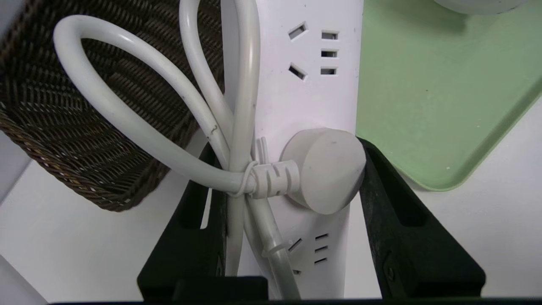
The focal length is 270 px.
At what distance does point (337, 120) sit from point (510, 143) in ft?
0.921

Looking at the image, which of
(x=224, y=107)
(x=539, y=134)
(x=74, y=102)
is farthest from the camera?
(x=74, y=102)

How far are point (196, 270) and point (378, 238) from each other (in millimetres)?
65

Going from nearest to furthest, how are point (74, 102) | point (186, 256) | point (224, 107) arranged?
point (186, 256), point (224, 107), point (74, 102)

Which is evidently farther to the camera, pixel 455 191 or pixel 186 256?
pixel 455 191

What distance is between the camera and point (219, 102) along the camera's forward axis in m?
0.108

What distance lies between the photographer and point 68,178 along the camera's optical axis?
24.9 cm

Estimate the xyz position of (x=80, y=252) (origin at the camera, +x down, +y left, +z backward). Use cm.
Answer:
(13.5, 26.2, -37.2)

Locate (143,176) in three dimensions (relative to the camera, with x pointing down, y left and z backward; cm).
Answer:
(2.1, 12.2, -26.1)

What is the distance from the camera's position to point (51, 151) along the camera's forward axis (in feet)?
0.856

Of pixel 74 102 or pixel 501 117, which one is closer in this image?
pixel 501 117

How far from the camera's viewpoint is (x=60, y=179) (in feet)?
0.815

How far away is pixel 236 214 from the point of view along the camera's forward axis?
0.330ft

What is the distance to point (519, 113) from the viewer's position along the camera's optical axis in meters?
0.285

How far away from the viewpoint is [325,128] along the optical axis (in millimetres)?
106

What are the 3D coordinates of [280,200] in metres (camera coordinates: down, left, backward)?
(0.020, -0.004, -0.116)

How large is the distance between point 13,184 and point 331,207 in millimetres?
474

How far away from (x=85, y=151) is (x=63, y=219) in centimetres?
16.1

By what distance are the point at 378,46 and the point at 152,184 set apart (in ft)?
0.939

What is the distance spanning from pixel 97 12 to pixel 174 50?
0.085m

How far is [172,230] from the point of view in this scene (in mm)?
85

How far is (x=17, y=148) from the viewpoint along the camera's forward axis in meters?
0.349
